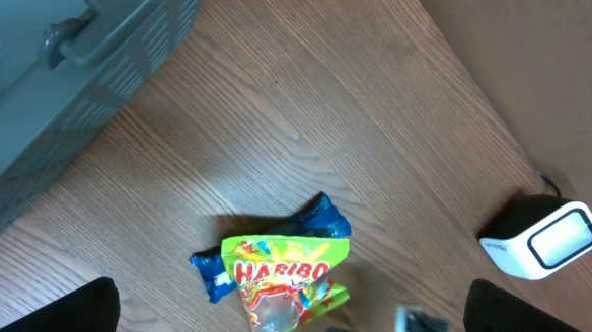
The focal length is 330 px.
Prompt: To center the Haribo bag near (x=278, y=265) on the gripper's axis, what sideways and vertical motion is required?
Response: Left 1.1 centimetres; down 18.1 centimetres

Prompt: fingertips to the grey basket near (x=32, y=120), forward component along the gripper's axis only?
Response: 8.7 centimetres

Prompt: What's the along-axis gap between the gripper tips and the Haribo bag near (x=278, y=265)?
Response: 22.5 centimetres

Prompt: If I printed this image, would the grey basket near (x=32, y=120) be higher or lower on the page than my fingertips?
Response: Higher

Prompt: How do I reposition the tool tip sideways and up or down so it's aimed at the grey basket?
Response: Left 12.6 centimetres; up 2.8 centimetres

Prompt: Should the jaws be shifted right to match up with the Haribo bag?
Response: No

